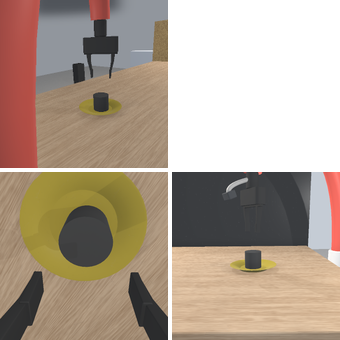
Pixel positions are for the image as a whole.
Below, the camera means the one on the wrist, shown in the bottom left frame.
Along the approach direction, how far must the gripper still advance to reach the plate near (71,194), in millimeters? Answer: 129 millimeters
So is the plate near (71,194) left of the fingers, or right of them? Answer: left
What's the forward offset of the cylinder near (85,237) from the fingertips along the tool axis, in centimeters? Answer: 6.9 centimeters
